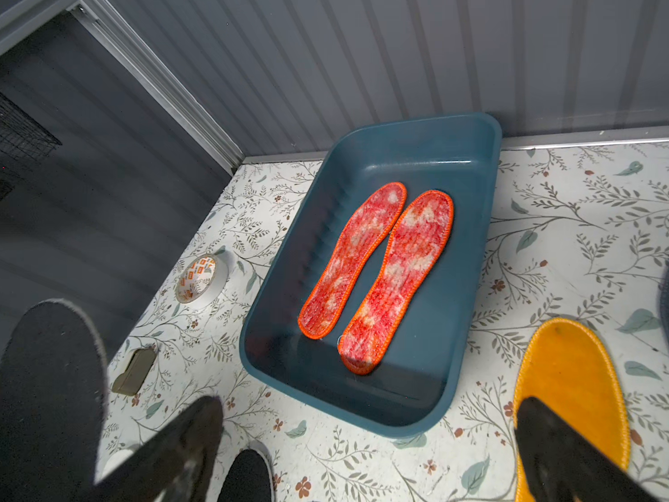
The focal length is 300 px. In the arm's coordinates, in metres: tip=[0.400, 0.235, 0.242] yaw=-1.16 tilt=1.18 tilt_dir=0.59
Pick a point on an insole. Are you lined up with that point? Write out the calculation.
Insole: pixel (421, 230)
Going straight down, the gripper lands at: (475, 473)
Offset right in the picture ≈ -0.017 m
Offset up in the picture ≈ 0.237 m
Picture right, in the arm's axes = (cos(yaw), sin(yaw)) = (cos(-1.16), sin(-1.16)) = (0.399, -0.917)
Picture up, in the arm's axes = (-sin(yaw), cos(yaw)) = (0.917, 0.399)
Move = offset right * picture right + offset up * picture up = -0.017 * (0.399, -0.917) + 0.237 * (0.917, 0.399) = (0.211, 0.110) m
Goal = tip + move = (0.400, 0.235) + (0.211, 0.110) = (0.611, 0.345) m
Distance to move = sqrt(0.211^2 + 0.110^2) = 0.238 m
Lined up (within 0.02 m)? 0.238 >= 0.02, so no
